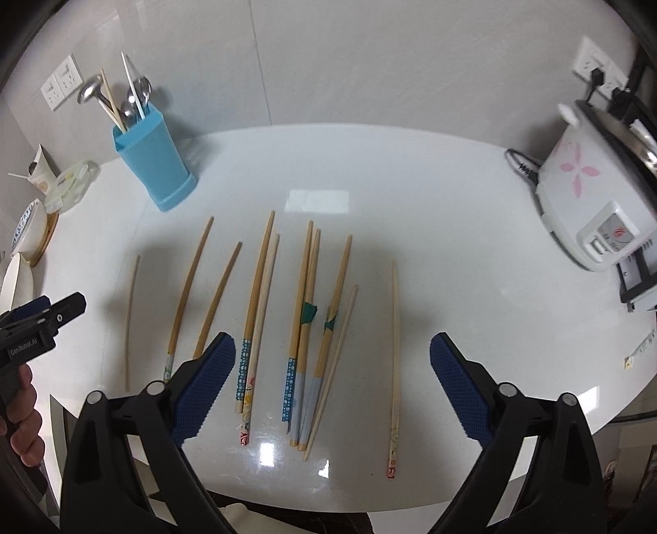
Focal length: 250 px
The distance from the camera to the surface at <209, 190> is 33.9 cm.
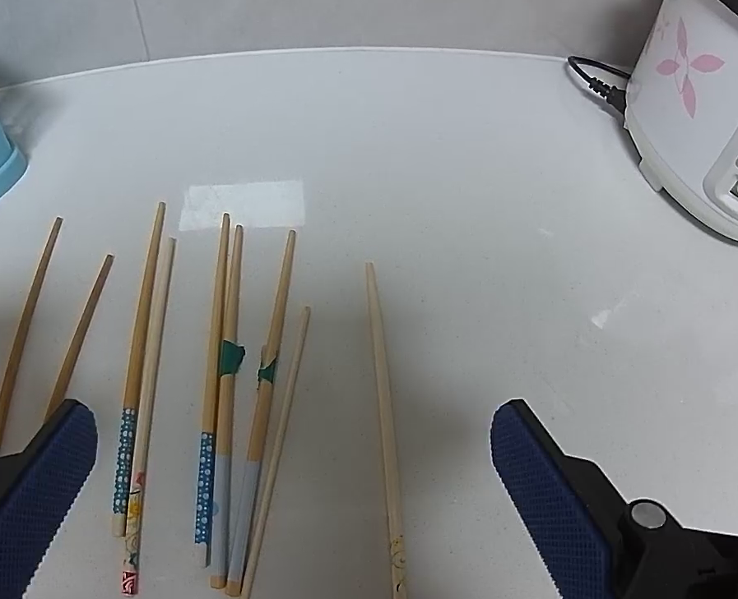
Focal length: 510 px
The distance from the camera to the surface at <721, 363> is 33.6 cm.
